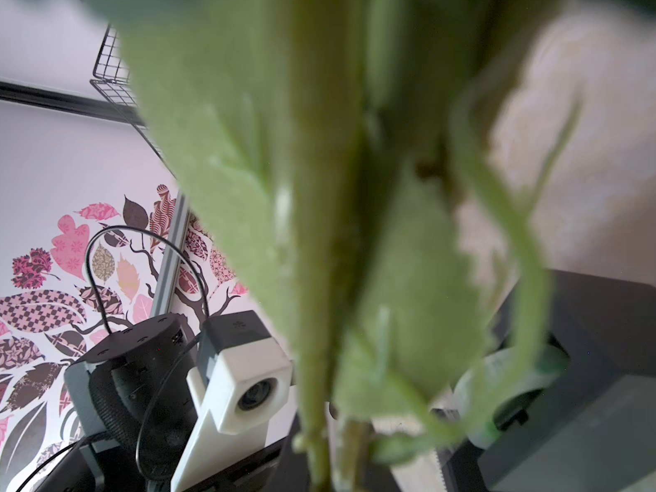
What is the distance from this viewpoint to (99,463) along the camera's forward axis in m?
0.199

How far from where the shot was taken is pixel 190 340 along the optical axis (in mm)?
211

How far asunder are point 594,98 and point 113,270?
2.715 ft

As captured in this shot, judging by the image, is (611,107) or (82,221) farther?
(82,221)

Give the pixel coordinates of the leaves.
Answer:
(245, 191)

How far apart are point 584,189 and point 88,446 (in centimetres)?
35.1

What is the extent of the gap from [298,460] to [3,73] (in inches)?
39.97

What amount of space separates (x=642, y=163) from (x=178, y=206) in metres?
0.742

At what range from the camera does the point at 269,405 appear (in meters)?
0.145

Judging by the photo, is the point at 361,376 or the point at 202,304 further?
the point at 202,304

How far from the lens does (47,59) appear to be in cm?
57.8

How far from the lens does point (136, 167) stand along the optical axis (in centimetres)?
69.8

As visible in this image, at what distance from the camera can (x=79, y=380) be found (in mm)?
193

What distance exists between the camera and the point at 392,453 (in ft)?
0.238

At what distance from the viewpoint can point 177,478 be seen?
0.148 m

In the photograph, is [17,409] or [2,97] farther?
[2,97]

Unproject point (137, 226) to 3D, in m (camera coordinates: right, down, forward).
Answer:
(-0.457, -0.045, 0.676)

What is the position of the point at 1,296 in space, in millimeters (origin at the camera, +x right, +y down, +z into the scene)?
(-702, 103, 613)
